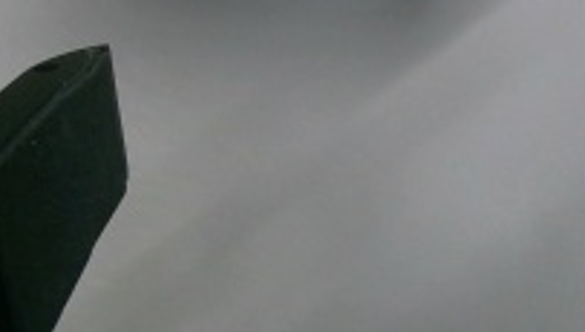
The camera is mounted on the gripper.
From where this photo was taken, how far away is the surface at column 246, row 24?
Around 16.7cm.
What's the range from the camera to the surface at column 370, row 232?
About 15.9cm.
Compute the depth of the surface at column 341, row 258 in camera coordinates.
Depth: 15.8cm.
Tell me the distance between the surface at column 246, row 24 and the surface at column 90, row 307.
8.1cm
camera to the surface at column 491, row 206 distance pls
Looks like 16.0cm.
